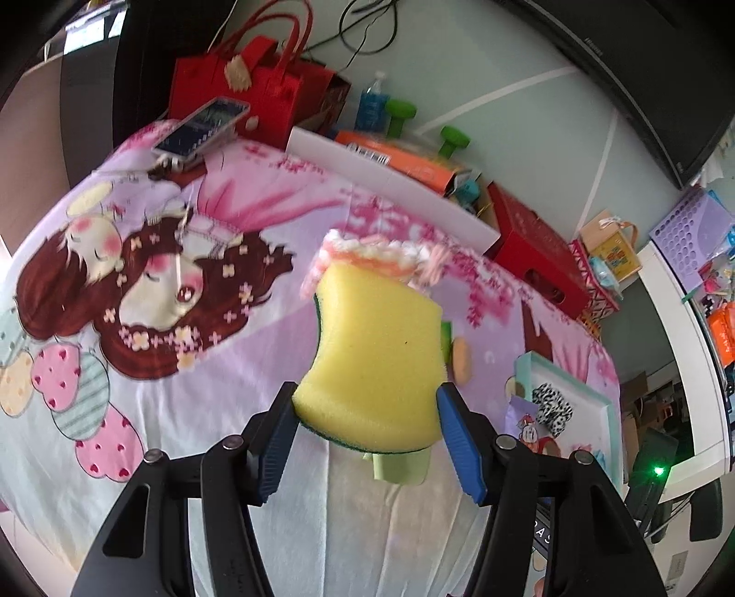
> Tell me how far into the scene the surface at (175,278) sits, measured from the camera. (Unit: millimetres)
216 mm
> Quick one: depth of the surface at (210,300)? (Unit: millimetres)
222 mm
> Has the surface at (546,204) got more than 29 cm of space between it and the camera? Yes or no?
yes
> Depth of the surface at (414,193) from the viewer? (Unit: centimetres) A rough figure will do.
43 cm
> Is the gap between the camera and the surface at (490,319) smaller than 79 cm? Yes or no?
yes
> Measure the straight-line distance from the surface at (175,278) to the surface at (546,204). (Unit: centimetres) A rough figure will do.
88 cm
